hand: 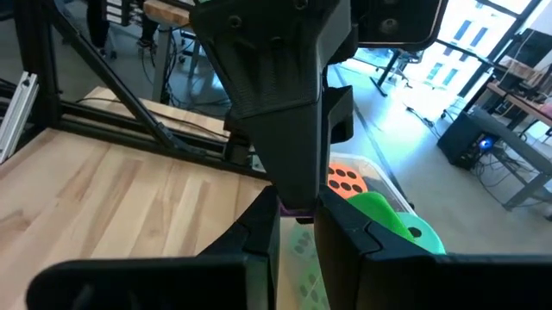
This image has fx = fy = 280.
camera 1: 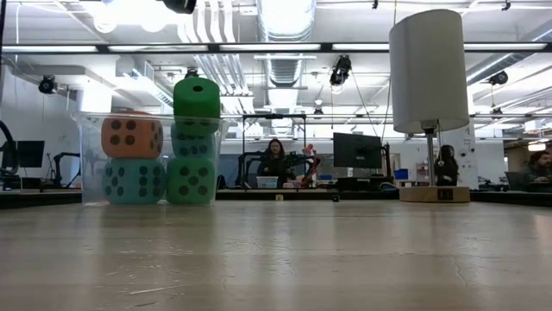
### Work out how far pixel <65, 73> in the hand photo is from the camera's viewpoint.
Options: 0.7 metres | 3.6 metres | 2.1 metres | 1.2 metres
2.1 metres

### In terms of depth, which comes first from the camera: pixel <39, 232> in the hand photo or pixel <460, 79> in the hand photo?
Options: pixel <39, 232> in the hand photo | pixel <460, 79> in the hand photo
pixel <39, 232> in the hand photo

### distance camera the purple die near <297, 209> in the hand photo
0.1 metres

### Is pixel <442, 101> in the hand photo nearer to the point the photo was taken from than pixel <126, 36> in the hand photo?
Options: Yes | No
No

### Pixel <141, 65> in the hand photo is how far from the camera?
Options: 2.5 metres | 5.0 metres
2.5 metres

